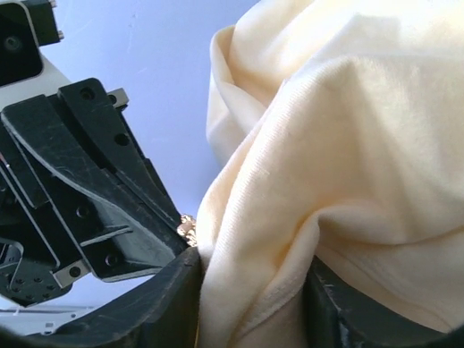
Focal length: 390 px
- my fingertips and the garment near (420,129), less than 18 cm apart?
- yep
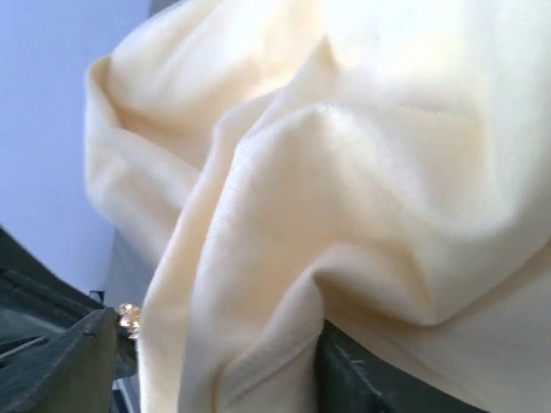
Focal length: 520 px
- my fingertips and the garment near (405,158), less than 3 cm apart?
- nope
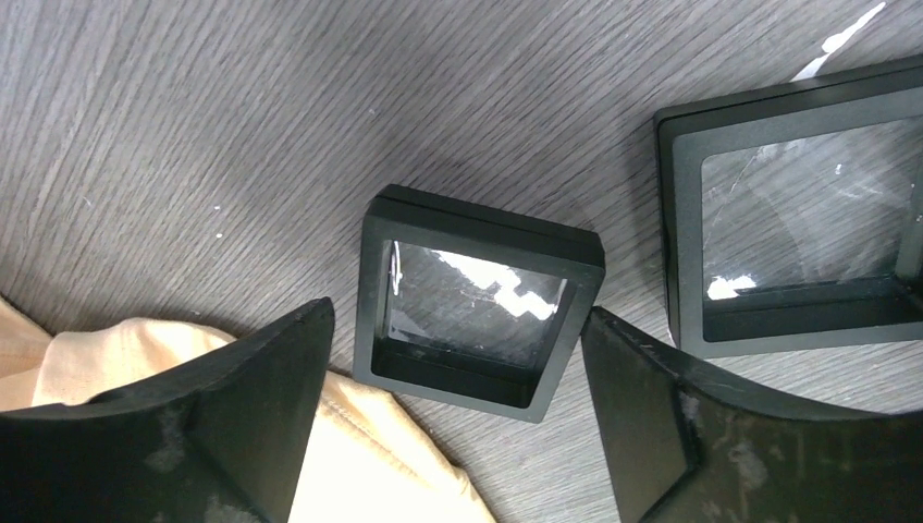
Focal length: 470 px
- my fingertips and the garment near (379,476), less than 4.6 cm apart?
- nope
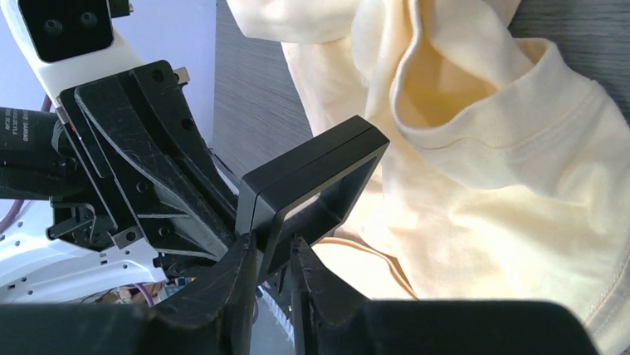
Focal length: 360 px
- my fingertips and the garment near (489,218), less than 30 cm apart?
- yep
